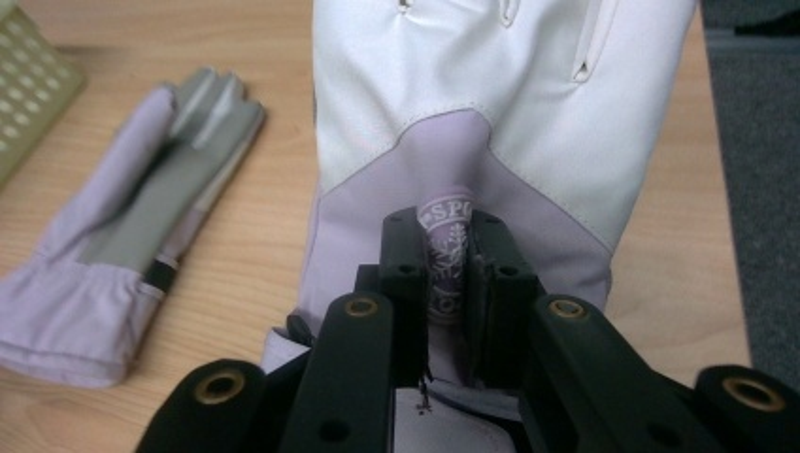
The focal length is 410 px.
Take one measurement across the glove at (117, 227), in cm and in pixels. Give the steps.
Real size: about 25.0 cm
Edge pixels: (37, 377), (202, 69)
Apparent size = sqrt((202 - 37)^2 + (377 - 69)^2) = 349 px
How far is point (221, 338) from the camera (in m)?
0.242
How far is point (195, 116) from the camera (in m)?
0.314
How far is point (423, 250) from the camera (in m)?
0.087
